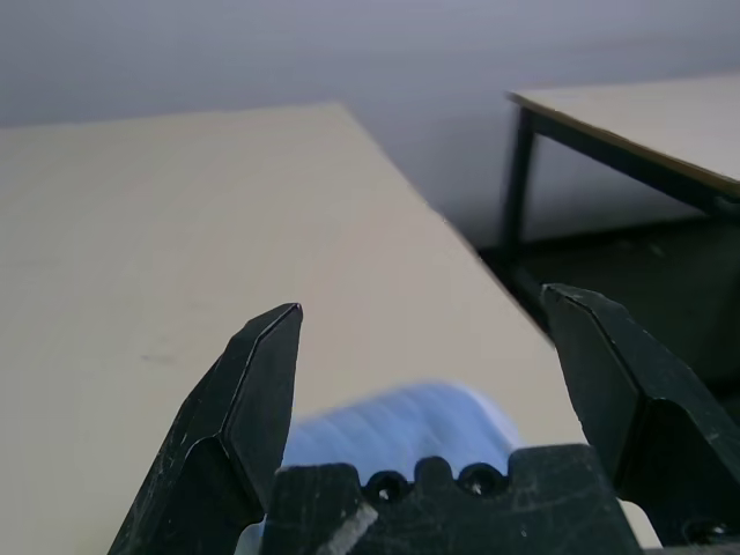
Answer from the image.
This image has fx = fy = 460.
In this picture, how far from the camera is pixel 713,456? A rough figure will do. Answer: Roughly 0.07 m.
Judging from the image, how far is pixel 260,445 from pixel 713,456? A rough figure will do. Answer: They're about 0.07 m apart.
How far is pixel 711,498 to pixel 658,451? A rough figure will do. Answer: They're about 0.01 m apart.
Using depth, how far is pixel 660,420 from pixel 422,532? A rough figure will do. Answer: Just about 0.05 m.
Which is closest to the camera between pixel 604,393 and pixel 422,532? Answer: It's pixel 422,532.
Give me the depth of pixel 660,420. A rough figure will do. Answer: Close to 0.08 m.
